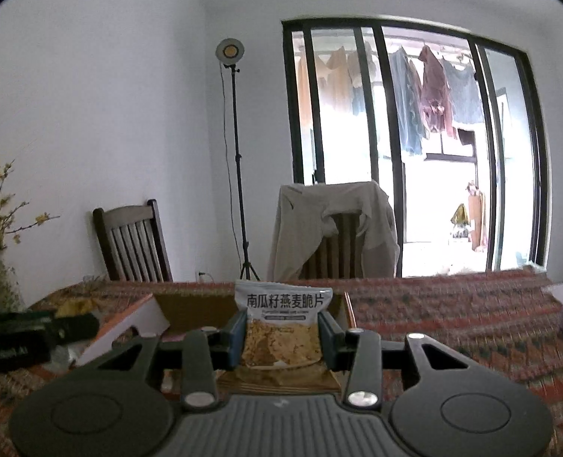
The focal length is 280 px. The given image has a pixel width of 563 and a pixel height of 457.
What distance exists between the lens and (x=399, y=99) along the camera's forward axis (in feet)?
7.09

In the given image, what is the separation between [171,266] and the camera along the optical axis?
4.470 ft

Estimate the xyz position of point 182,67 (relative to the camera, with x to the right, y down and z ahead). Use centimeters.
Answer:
(-62.0, -103.9, 147.5)

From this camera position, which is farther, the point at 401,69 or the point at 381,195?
the point at 401,69

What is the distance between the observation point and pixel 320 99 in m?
1.88

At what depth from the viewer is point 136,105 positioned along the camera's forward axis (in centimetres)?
107.2

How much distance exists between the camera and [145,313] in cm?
40.2

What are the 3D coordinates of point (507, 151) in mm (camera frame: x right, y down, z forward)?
(1980, -739, 1784)

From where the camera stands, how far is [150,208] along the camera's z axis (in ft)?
3.88

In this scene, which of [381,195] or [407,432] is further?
[381,195]

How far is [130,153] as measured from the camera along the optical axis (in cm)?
105.2

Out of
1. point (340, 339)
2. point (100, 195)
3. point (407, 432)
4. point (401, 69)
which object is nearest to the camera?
point (407, 432)

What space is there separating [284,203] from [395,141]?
3.874 feet

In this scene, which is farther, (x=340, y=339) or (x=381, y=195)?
(x=381, y=195)

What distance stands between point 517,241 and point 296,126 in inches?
88.11

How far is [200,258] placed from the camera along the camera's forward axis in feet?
5.62

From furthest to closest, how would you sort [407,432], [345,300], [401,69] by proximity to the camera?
[401,69] → [345,300] → [407,432]

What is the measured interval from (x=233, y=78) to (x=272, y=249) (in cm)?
118.2

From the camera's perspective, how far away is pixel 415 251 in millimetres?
3265

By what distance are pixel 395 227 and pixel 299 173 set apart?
1030 millimetres

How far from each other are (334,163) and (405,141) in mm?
794

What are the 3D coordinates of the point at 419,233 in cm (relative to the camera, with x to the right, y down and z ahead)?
(182.1, 3.3, 335.4)

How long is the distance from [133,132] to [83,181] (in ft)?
1.28
